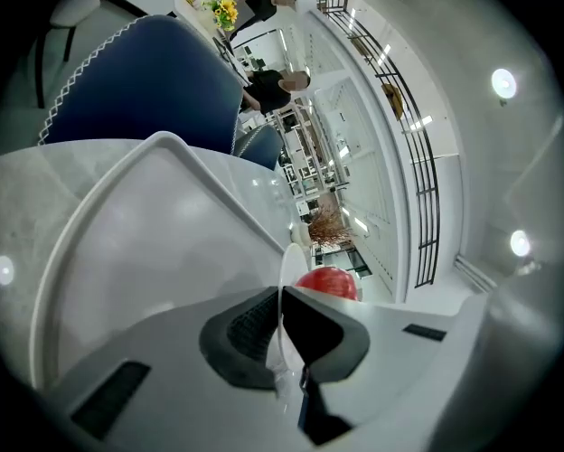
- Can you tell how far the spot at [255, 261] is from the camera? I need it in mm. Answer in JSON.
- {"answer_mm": 246}
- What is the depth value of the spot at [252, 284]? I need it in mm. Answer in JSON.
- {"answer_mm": 218}
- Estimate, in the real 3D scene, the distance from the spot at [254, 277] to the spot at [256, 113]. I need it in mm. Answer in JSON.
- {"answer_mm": 2935}
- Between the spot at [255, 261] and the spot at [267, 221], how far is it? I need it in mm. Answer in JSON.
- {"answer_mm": 163}
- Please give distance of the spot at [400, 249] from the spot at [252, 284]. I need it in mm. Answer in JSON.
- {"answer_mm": 3359}
